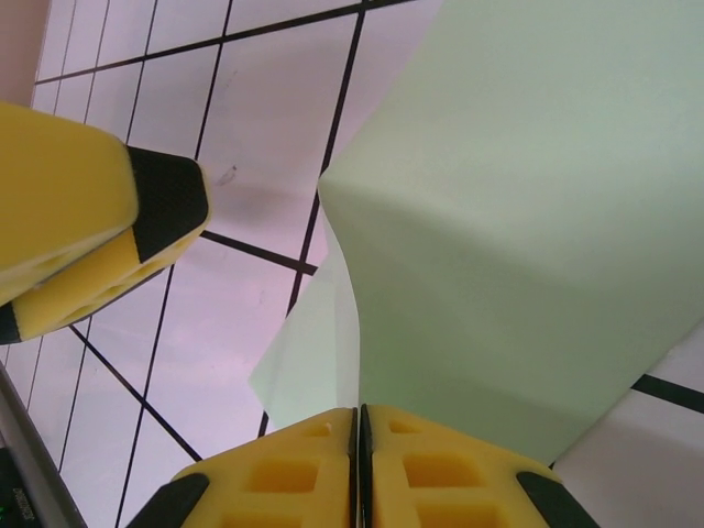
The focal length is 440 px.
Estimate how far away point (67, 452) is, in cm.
30.6
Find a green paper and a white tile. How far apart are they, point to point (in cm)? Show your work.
Green paper: at (514, 206), depth ≈ 11.4 cm
White tile: at (277, 87), depth ≈ 19.0 cm
Difference across the image ≈ 9.8 cm
Depth difference = 19.0 − 11.4 = 7.6 cm
Total distance = √(difference across the image² + depth difference²) = √(9.8² + 7.6²) = 12.4 cm
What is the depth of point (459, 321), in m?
0.121
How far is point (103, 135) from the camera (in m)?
0.068
